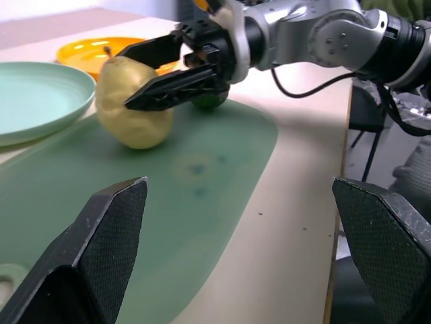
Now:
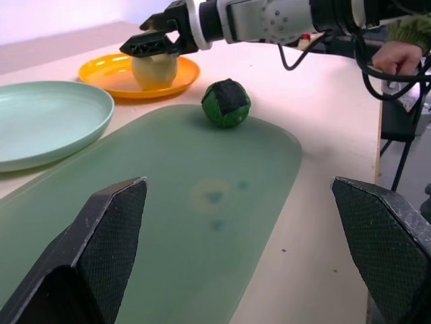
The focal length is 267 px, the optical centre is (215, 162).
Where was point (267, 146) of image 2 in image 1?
[245, 126]
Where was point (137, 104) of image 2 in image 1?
hidden
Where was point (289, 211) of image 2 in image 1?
[265, 181]
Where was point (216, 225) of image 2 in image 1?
[198, 193]
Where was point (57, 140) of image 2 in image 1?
[39, 119]
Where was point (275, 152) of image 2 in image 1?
[253, 131]
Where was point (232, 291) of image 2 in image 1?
[214, 248]
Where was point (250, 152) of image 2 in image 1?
[229, 131]
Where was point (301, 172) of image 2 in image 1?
[276, 148]
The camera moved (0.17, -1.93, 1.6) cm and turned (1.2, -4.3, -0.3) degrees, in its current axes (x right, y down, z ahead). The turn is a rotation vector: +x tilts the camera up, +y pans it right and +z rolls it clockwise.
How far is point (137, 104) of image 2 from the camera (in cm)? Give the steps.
Same point in image 1: hidden, so can't triangulate
Depth by eye ≈ 38.9 cm
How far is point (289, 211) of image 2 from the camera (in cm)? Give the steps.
Same point in image 1: (265, 181)
Lens distortion: small
Corrected for the turn = (265, 181) rotated by (-1.2, 4.3, 0.3) degrees = (286, 187)
Shift in y = 187 − 211 = -24 px
Pixels from centre = 187 − 162 = 25 px
Depth = (focal length × move down − pixels from centre × move ahead) ÷ shift = (267 × (-1.93) − 25 × 1.6) ÷ (-24) = (-515.31 − 40) ÷ (-24) = -555.31 ÷ (-24) = 23.1 cm
